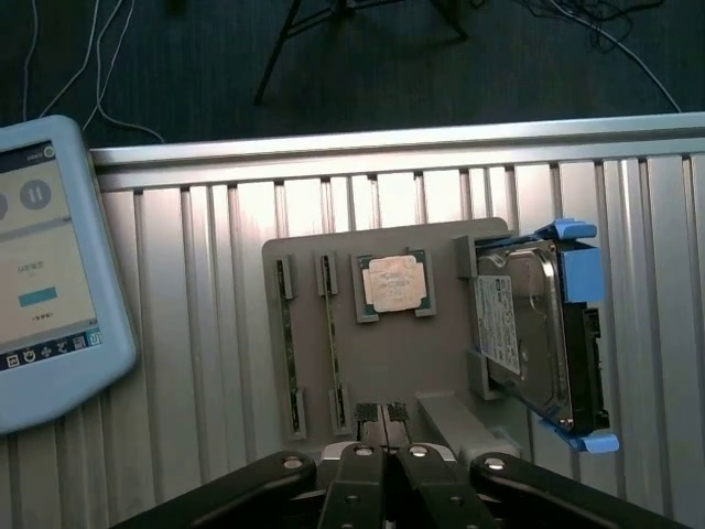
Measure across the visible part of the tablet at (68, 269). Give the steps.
Actual size ≈ 22.7 cm
Opposite edges: (68, 118), (68, 411)
Size in the image = 411 − 118 = 293 px
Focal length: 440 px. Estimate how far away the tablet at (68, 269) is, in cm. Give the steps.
Depth = focal length × actual size / size in the image = 440 × 22.7 / 293 = 34.1 cm
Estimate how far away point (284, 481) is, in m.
0.092
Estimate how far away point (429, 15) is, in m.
1.226
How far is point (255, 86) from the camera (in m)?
1.206
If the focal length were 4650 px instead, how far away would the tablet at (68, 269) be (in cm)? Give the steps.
Depth = focal length × actual size / size in the image = 4650 × 22.7 / 293 = 360.3 cm
